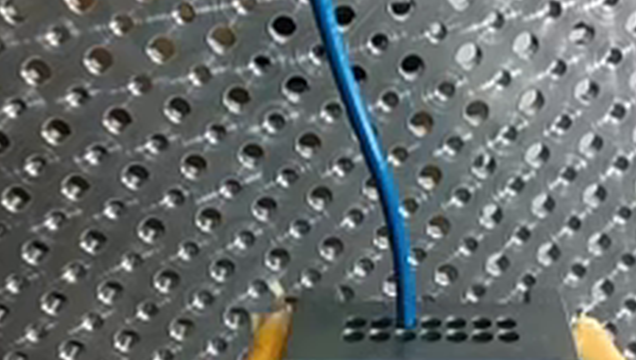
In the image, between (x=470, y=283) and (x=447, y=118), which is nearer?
(x=447, y=118)

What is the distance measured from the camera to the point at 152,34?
28.2cm

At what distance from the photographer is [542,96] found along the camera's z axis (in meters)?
0.292

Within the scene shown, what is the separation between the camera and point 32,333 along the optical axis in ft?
1.046

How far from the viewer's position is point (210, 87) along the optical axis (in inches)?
11.35

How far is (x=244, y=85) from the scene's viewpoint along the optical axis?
289 mm

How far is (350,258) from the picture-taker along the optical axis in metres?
0.310

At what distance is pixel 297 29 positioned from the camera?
11.14 inches

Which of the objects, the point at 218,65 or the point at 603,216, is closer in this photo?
the point at 218,65

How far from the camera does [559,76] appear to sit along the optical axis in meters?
0.289

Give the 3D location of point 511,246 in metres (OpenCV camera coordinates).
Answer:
(0.073, 0.025, 0.310)

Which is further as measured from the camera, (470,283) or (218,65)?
(470,283)

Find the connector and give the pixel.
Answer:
[430,353]

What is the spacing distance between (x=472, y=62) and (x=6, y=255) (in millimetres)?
175

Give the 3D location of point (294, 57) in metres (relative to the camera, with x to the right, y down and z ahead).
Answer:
(-0.008, -0.041, 0.286)

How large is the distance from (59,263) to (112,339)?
0.112 feet
